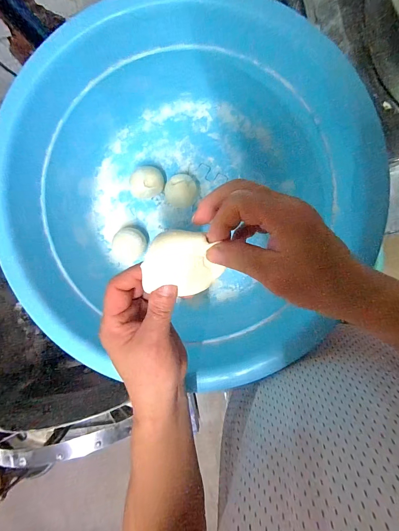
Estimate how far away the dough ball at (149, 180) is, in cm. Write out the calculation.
Edges: (129, 182), (165, 182)
True span ≈ 6.5 cm
Apparent span = 165 - 129 = 36 px
Focal length ≈ 270 px
Distance = focal length × true span / apparent span = 270 × 6.5 / 36 = 48.8 cm
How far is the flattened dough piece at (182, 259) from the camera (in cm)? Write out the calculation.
Edges: (140, 267), (224, 267)
True span ≈ 7.5 cm
Apparent span = 224 - 140 = 84 px
Distance = focal length × true span / apparent span = 270 × 7.5 / 84 = 24.1 cm
